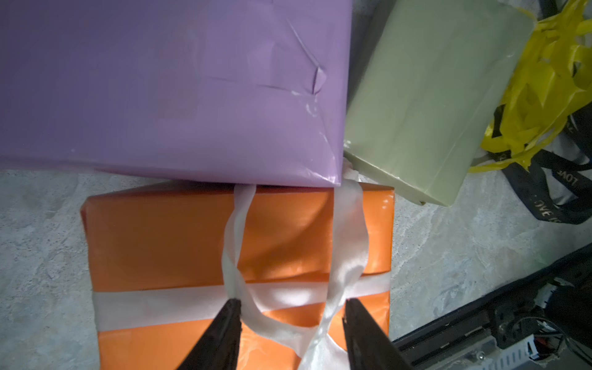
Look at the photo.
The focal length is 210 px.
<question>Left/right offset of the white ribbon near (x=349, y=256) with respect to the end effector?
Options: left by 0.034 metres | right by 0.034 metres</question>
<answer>right by 0.034 metres</answer>
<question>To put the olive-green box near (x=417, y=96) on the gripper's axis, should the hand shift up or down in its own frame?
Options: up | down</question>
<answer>up</answer>
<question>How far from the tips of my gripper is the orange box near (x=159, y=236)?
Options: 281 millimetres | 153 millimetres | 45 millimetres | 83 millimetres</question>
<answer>83 millimetres</answer>
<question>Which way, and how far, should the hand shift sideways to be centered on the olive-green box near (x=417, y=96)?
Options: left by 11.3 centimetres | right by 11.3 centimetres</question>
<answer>right by 11.3 centimetres</answer>
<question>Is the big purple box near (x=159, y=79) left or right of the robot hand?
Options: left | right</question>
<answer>left</answer>
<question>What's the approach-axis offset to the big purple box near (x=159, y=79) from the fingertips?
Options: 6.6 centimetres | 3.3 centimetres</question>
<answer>3.3 centimetres</answer>
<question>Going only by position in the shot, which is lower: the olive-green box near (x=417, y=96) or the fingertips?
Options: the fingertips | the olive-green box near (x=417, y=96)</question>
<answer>the fingertips</answer>
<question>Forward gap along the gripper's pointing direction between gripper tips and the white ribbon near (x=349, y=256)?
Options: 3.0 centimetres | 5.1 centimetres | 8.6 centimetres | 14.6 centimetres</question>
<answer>3.0 centimetres</answer>
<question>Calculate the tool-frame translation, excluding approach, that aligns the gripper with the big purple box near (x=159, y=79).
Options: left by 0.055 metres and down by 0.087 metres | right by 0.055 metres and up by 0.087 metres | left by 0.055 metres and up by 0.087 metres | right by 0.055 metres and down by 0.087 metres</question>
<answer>left by 0.055 metres and up by 0.087 metres</answer>
